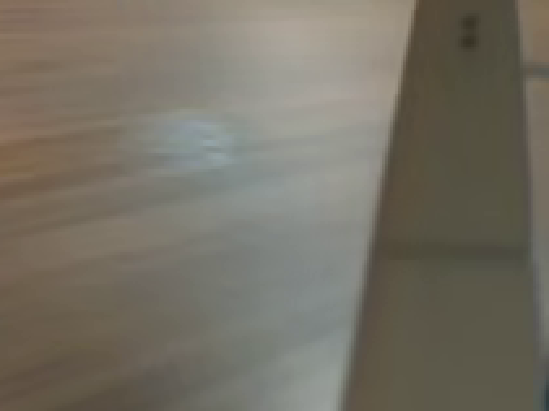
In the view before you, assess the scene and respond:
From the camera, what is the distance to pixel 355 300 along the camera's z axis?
1.068ft

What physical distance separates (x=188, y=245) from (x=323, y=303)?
0.063 meters

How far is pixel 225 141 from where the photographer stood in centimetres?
28.4

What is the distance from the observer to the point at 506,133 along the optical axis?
2.95 inches

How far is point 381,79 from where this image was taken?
0.324 m

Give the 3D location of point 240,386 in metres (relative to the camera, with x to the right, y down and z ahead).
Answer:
(-0.010, 0.061, 0.298)

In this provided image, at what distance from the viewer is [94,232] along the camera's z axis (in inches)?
10.24

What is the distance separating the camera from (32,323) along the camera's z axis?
0.252 metres

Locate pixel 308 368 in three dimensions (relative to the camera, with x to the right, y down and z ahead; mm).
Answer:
(14, 59, 316)

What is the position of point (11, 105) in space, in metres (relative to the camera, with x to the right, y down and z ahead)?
(-0.068, -0.027, 0.242)

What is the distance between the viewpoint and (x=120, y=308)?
0.879 feet

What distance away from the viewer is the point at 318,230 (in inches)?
12.28

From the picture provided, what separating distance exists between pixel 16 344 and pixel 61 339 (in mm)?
12

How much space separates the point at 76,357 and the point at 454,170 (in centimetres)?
20.7

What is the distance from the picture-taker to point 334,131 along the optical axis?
312 mm

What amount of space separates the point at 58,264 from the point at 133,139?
0.042 m

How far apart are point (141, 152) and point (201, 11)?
0.158 ft

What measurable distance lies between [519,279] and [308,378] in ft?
0.855
